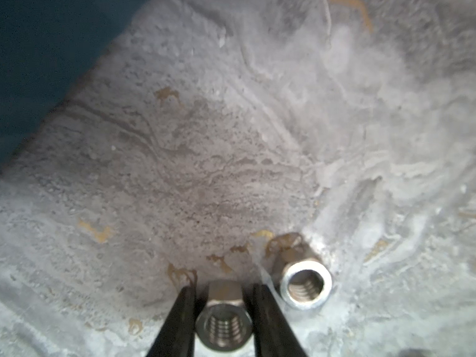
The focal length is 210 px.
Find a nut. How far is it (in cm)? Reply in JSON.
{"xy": [301, 276], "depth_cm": 9.2}
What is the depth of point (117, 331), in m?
0.099
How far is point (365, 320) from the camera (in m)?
0.098
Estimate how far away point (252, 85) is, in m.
0.078
